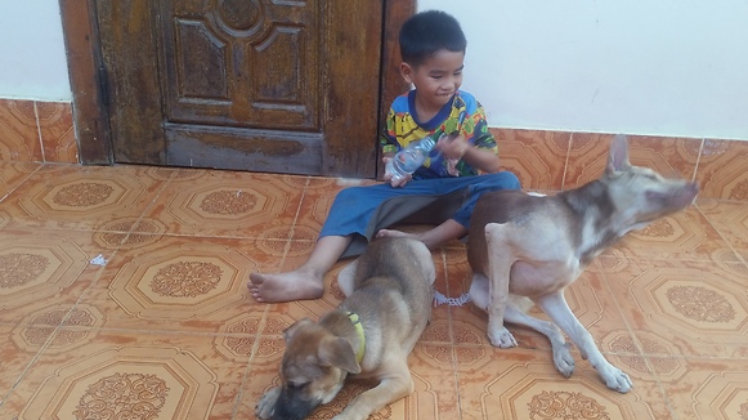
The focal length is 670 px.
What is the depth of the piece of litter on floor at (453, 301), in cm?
274.6
